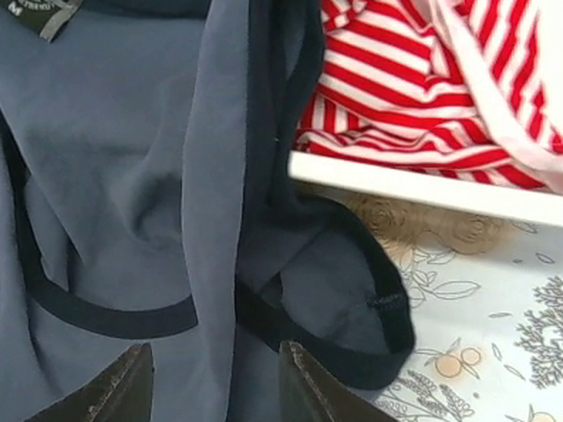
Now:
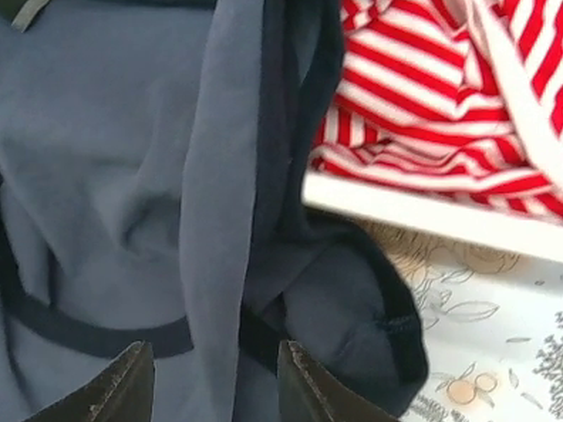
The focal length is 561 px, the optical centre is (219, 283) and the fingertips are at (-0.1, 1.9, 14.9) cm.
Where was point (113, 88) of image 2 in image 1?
[125, 88]
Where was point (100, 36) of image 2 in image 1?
[115, 44]
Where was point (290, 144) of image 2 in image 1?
[277, 125]
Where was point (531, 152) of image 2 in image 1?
[491, 129]
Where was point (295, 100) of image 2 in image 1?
[281, 88]
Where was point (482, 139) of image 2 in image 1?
[449, 121]
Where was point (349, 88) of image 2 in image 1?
[331, 81]
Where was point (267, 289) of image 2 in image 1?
[265, 269]
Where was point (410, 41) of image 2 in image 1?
[383, 38]
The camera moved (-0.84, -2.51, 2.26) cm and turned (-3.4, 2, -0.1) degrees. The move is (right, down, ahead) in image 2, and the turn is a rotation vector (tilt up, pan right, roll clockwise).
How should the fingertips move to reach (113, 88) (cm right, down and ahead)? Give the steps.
In image 1: (125, 88)
Lens distortion: small
Corrected for the turn = (125, 88) rotated by (3.4, -2, 0.1) degrees = (103, 48)
Shift in y = 48 − 88 = -40 px
Pixels from centre = 48 − 283 = -235 px
Depth = (focal length × move down − pixels from centre × move ahead) / shift = (561 × (-2.51) − (-235) × 2.26) / (-40) = (-1408.11 − (-531.1)) / (-40) = -877.01 / (-40) = 21.9 cm
Right of the camera = (x − centre x) × depth / focal length = (113 − 219) × 21.9 / 561 = -4.1 cm
Down from the camera = (y − centre y) × depth / focal length = (88 − 283) × 21.9 / 561 = -7.6 cm
Offset = (right, down, depth) − fingertips = (-4.1, -7.6, 21.9) − (-0.1, 1.9, 14.9) = (-4.0, -9.5, 7.0) cm
Between the fingers? no
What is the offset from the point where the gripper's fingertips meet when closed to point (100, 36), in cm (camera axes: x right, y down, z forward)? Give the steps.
In image 1: (115, 44)
Lens distortion: small
Corrected for the turn = (115, 44) rotated by (3.4, -2, 0.1) degrees = (92, 1)
Shift in y = 1 − 36 = -35 px
Pixels from centre = 1 − 283 = -282 px
Depth = (focal length × move down − pixels from centre × move ahead) / shift = (561 × (-2.51) − (-282) × 2.26) / (-35) = (-1408.11 − (-637.32)) / (-35) = -770.79 / (-35) = 22.0 cm
Right of the camera = (x − centre x) × depth / focal length = (100 − 219) × 22.0 / 561 = -4.7 cm
Down from the camera = (y − centre y) × depth / focal length = (36 − 283) × 22.0 / 561 = -9.7 cm
Offset = (right, down, depth) − fingertips = (-4.7, -9.7, 22.0) − (-0.1, 1.9, 14.9) = (-4.6, -11.6, 7.1) cm
Between the fingers? no
